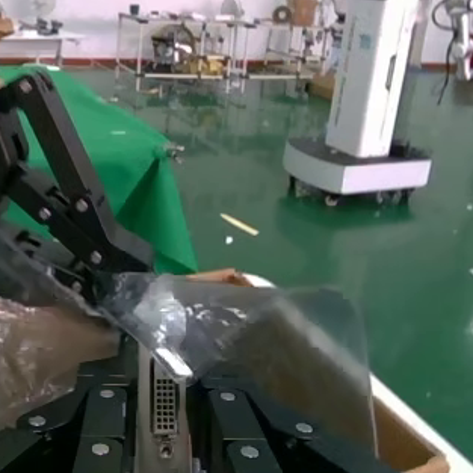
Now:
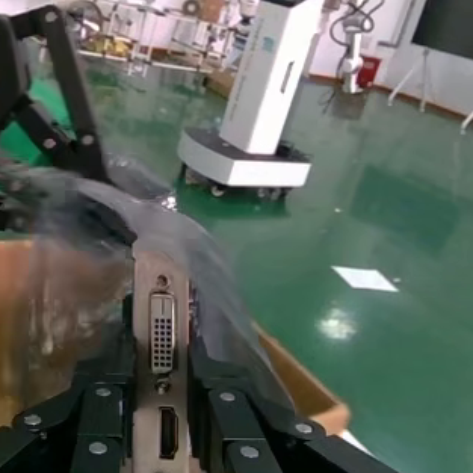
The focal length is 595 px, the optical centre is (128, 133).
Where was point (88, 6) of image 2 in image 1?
[178, 30]
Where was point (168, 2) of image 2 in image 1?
[257, 13]
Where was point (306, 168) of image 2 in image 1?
[426, 166]
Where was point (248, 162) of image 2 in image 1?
[360, 167]
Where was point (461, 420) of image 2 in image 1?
out of view
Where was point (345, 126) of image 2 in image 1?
[471, 113]
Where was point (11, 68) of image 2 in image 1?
out of view
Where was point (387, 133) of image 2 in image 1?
out of view
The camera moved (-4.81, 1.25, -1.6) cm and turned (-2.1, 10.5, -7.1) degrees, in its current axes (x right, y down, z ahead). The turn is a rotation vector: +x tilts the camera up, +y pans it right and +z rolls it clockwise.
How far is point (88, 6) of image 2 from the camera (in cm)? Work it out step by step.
Same point in image 1: (178, 30)
Lens distortion: small
With the camera's turn undone = (178, 30) rotated by (2.1, -10.5, 7.1) degrees = (83, 8)
Disparity in x = 83 - 88 = -5 px, too small to triangulate
Depth ≈ 563.8 cm
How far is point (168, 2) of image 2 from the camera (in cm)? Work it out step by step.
Same point in image 1: (257, 13)
Lens distortion: small
With the camera's turn undone = (257, 13) rotated by (2.1, -10.5, 7.1) degrees = (162, 3)
Disparity in x = 162 - 168 = -6 px, too small to triangulate
Depth ≈ 630.1 cm
